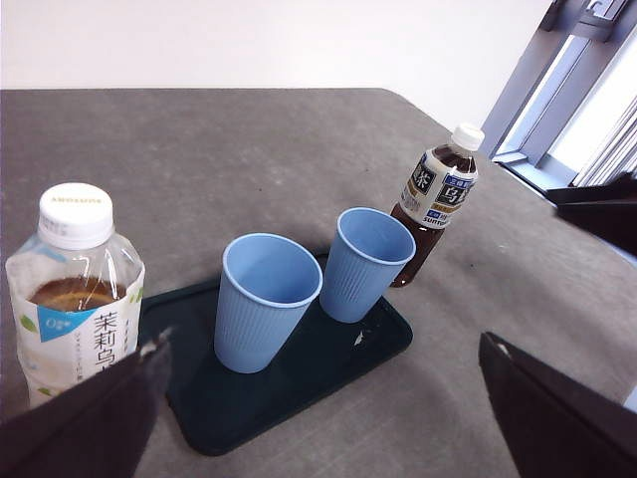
My hand camera: how far up or down to the tray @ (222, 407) from my aim? A rough figure will do. Say it as you would aloud.
Down by one hundred ninety-five millimetres.
In the direction the gripper is pointing, how far off is the cap @ (76, 209)? A rough figure will do. Say it as you would aloud.
Ninety-four millimetres.
In gripper-forward terms, how far away is the tray from the tips? A rough figure will do. Say it as you would aloud.
Two hundred three millimetres.
wrist view, fingers at the cap @ (76, 209), up or down?
Up.
In this picture, the tray is left of the gripper or right?
Left.
fingers to the bottle @ (441, 181) how far
A rough figure will do. Say it as you would aloud.
Three hundred eighty millimetres.
how far left or right do the fingers have to go to be in line with the cap @ (76, 209)
A rough figure will do. Say it as you would aloud.
Left by one hundred fifteen millimetres.
